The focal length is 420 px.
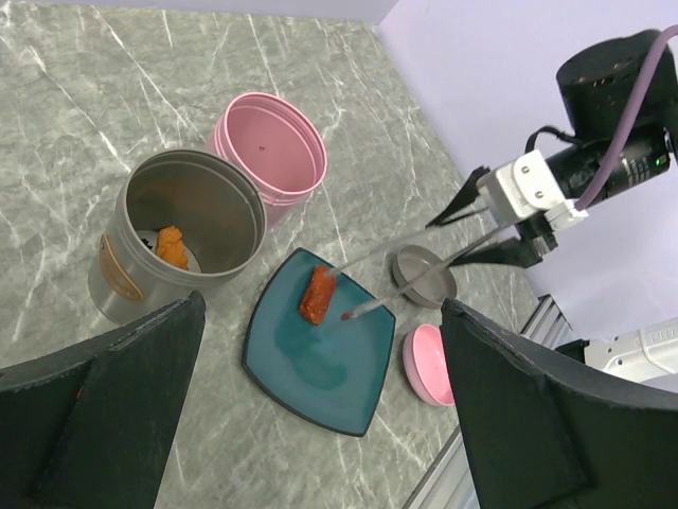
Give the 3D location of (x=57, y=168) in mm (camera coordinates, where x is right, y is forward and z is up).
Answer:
(-272, 399, 87)

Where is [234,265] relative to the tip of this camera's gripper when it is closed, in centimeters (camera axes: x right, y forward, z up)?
(-8.4, 21.2, 1.0)

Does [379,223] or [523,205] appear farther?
[379,223]

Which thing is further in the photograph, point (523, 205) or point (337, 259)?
point (337, 259)

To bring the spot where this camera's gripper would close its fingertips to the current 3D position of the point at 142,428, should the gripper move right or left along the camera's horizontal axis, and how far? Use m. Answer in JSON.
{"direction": "left", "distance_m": 0.044}

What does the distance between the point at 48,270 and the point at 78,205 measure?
0.237 feet

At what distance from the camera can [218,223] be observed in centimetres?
37.9

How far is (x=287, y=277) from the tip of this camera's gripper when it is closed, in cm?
34.2

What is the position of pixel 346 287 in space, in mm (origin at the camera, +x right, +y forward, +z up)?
(12, 537, -40)

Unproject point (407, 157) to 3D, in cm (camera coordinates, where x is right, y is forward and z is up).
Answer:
(13.0, 77.5, 18.6)

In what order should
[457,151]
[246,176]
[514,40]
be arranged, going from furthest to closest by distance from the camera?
1. [457,151]
2. [514,40]
3. [246,176]

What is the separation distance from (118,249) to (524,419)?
0.285 metres

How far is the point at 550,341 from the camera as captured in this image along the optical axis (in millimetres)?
830

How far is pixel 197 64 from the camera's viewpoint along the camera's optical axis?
1.826 feet

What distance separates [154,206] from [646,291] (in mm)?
869

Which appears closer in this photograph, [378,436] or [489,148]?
[378,436]

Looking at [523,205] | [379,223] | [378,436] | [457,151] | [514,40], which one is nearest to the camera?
[523,205]

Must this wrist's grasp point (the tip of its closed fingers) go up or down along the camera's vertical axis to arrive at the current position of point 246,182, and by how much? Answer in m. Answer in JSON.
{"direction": "up", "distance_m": 0.078}

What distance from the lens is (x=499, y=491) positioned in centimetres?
9.4

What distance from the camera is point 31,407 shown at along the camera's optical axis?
0.221ft

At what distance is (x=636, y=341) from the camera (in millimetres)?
553

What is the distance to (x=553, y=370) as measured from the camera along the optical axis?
83 millimetres

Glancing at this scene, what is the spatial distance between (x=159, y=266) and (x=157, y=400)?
177mm

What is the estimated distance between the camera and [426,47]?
2.890 ft

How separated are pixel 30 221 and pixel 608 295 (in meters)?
0.951

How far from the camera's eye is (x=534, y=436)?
0.078 metres

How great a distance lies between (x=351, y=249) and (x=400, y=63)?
0.551 metres
